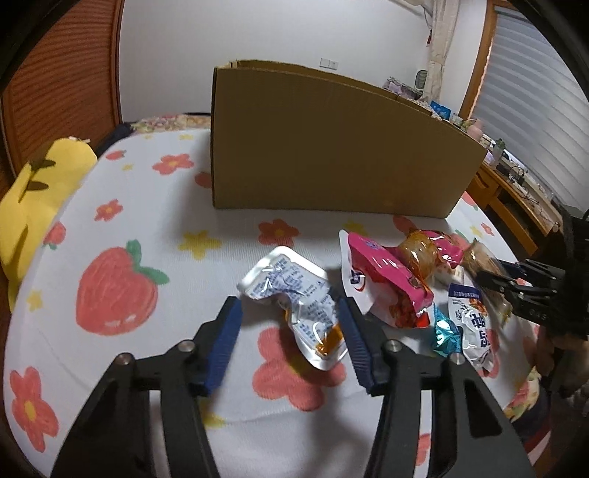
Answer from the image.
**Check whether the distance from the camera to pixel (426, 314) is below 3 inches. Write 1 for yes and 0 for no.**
0

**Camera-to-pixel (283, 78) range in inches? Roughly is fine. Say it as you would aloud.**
five inches

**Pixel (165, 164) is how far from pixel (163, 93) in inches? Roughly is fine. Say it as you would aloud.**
seventy-seven inches

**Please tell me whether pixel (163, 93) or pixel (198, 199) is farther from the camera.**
pixel (163, 93)

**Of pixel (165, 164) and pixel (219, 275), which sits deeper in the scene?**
pixel (165, 164)

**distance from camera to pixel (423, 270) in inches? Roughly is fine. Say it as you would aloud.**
six inches

